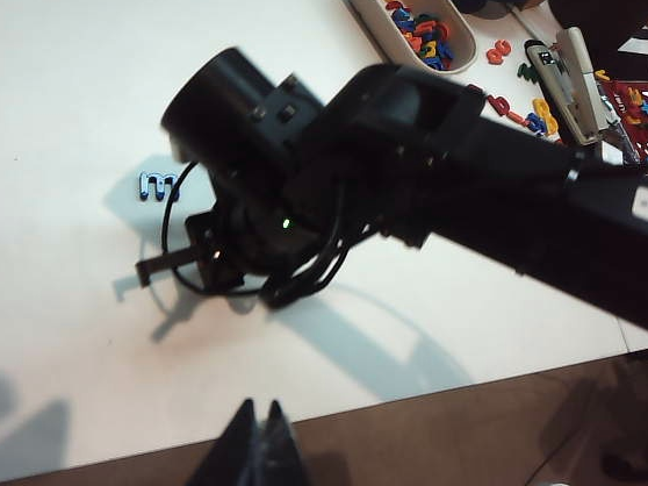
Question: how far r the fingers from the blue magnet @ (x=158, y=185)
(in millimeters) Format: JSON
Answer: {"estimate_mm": 399}

